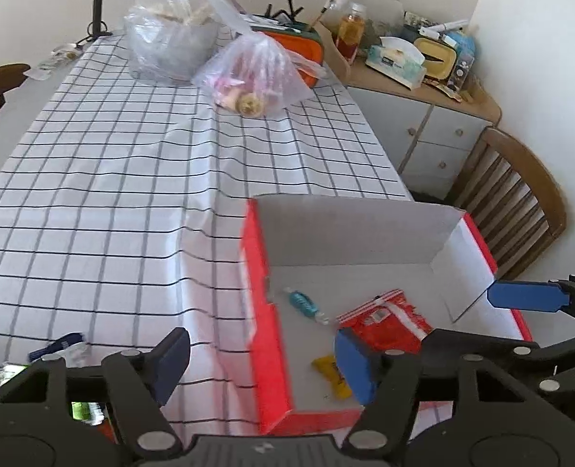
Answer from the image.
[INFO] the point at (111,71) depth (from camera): 69.9 cm
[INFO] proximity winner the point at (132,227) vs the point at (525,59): the point at (132,227)
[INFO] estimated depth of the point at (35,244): 36.4 cm
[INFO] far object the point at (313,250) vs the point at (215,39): the point at (215,39)
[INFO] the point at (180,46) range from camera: 63.4 cm
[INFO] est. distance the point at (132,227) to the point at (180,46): 43.0 cm
